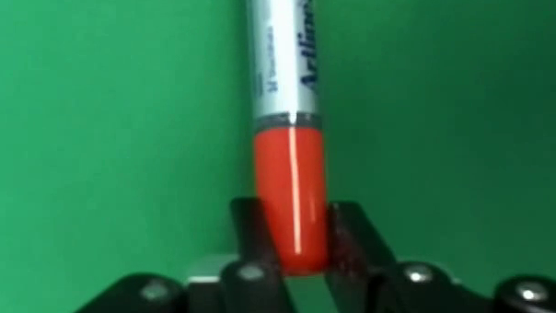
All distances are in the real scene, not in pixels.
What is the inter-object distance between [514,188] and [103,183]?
13.0 centimetres

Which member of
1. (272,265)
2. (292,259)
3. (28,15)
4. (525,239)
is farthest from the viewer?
(525,239)

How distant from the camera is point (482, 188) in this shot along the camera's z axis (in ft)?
0.738

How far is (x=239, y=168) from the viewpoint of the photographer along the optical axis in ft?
0.711

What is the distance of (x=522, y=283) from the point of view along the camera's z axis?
5.18 inches

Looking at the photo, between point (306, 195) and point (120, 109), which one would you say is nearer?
point (306, 195)

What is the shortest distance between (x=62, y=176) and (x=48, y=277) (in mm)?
35

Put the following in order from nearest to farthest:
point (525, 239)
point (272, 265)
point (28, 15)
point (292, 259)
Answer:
point (272, 265) → point (292, 259) → point (28, 15) → point (525, 239)

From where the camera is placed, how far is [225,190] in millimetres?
217

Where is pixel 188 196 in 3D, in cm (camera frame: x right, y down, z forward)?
(-2.9, 1.3, 21.6)

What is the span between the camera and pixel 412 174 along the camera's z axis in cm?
22.2

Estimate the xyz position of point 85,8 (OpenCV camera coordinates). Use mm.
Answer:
(-60, -46, 206)

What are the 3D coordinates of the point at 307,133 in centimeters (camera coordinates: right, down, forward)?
(0.7, -0.6, 17.3)

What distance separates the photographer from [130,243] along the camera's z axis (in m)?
0.217

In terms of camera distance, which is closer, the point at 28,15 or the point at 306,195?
the point at 306,195

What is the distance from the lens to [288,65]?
175 millimetres

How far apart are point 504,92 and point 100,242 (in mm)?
136

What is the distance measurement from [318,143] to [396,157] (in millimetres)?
53

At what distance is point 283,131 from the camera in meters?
0.172

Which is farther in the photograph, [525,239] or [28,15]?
[525,239]

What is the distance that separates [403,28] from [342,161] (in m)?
0.045

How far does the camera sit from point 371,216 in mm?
223

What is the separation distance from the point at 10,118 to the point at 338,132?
0.344 ft
